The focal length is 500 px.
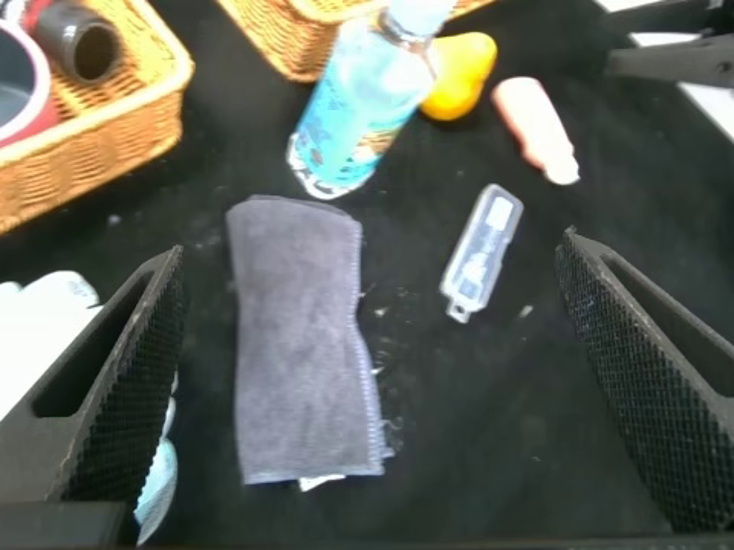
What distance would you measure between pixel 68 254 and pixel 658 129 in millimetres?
654

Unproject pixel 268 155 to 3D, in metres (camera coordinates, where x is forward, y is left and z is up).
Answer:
(0.383, 0.078, 0.094)

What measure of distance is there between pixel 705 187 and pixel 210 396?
61.3 centimetres

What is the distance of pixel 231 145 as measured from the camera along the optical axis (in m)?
0.37

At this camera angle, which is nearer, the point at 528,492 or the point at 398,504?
the point at 398,504

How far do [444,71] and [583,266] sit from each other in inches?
14.67

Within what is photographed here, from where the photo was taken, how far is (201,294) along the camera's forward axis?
1.039 feet

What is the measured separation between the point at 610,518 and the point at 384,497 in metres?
0.18

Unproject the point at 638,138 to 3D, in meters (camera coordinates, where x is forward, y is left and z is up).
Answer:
(0.597, -0.317, 0.160)

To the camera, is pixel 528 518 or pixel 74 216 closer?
pixel 74 216

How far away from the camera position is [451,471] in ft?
1.09

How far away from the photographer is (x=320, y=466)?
0.919ft

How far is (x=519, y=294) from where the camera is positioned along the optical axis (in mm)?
423

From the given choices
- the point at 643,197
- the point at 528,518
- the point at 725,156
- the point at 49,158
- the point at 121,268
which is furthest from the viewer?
the point at 725,156

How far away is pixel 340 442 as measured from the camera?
289 mm

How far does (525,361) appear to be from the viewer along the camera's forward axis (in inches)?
15.60

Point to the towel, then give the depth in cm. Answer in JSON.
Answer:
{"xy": [297, 352], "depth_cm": 29.9}

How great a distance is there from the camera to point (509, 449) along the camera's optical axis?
359 millimetres
